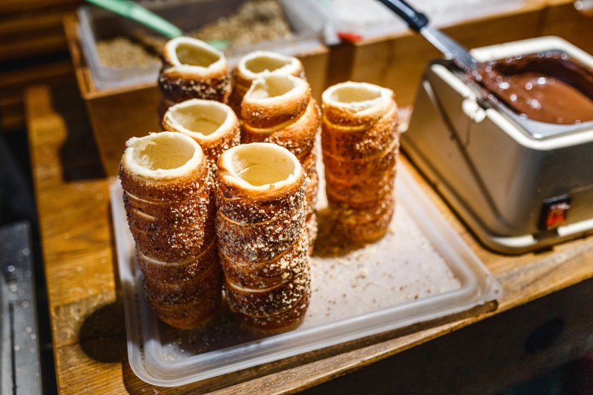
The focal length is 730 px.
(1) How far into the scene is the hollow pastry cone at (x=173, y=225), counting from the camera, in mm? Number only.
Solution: 476
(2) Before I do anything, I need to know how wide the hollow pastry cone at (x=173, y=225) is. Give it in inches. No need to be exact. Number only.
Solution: 2
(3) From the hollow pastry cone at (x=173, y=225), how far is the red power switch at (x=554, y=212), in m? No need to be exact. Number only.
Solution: 0.31
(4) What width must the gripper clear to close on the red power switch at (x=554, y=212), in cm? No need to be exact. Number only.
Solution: 2
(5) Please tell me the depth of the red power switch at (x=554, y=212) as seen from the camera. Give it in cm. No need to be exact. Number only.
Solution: 58
